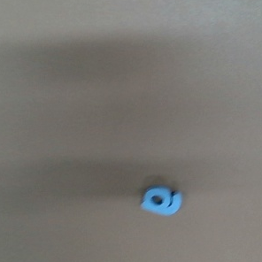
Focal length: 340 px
Q: The point at column 85, row 168 is less than 0.13 m from camera, true?
A: No
Q: How far from the point at column 179, row 227 is the point at column 180, row 86? Answer in a sentence.
A: In the real scene, the point at column 180, row 86 and the point at column 179, row 227 are separated by 0.132 m, point to point.
Q: Say the depth of the point at column 190, row 183. Answer in a sentence.
A: From the lens, the point at column 190, row 183 is about 0.301 m away.
Q: How far do you reckon the point at column 127, row 105 is from the point at column 190, row 183? Answer in a sentence.
A: The distance of the point at column 127, row 105 from the point at column 190, row 183 is about 0.089 m.
Q: From where this photo was taken, how far away is the point at column 47, row 200? Answer in a sentence.
A: The point at column 47, row 200 sits 0.318 m from the camera.
Q: How far is the point at column 84, row 69 from where the picture was taken? Answer in a sentence.
A: The point at column 84, row 69 is at a depth of 0.282 m.
Q: How far does the camera sit from the point at column 179, row 227? Answer in a sentence.
A: The photo places the point at column 179, row 227 at a depth of 0.314 m.
